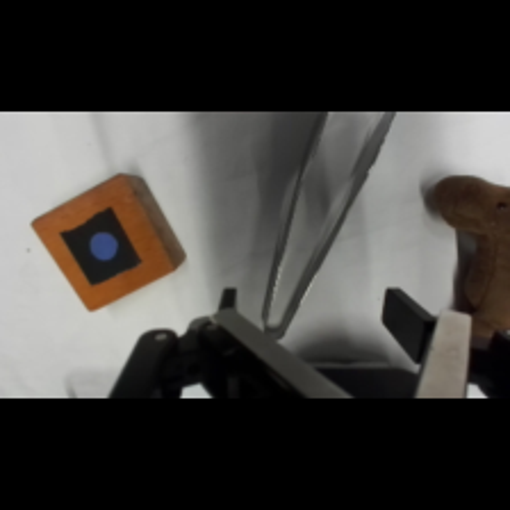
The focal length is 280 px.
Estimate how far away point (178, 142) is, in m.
0.253
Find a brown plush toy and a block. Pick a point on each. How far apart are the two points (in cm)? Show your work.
Brown plush toy: pixel (479, 208), depth ≈ 22.3 cm
Block: pixel (114, 240), depth ≈ 23.1 cm
Offset in the image plane ≈ 30.0 cm
Depth offset = 23.1 - 22.3 = 0.8 cm
Distance = √(offset in the image plane² + depth offset²) = √(30.0² + 0.8²) = 30.0 cm
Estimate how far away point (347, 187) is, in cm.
26.4
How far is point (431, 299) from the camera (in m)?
0.289
